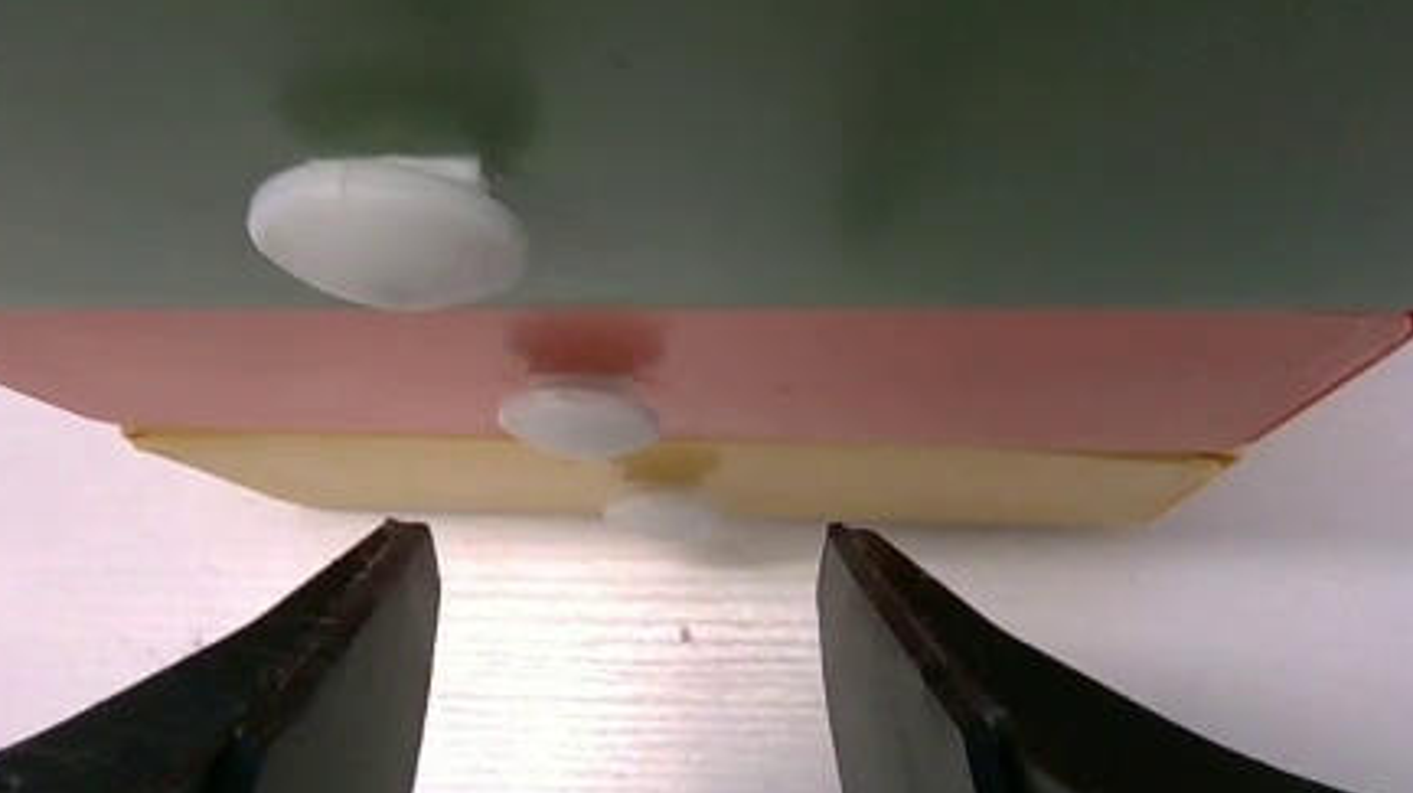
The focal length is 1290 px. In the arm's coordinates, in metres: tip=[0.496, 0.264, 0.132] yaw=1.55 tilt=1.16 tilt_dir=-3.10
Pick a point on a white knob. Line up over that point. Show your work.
White knob: at (386, 230)
Where the gripper would land: (733, 655)
Offset right in the picture ≈ -0.005 m
Offset up in the picture ≈ 0.013 m
Picture right, in the arm's axes = (cos(yaw), sin(yaw)) = (cos(1.55), sin(1.55)) = (0.021, 1.000)
Picture up, in the arm's axes = (-sin(yaw), cos(yaw)) = (-1.000, 0.021)
Move = offset right × picture right + offset up × picture up = -0.005 × (0.021, 1.000) + 0.013 × (-1.000, 0.021) = (-0.013, -0.005) m
Goal = tip + move = (0.496, 0.264) + (-0.013, -0.005) = (0.483, 0.259) m
Length of the move = √((-0.013)² + (-0.005)²) = 0.014 m
Lined up to begin with (within 0.02 m)? 0.014 < 0.02, so yes
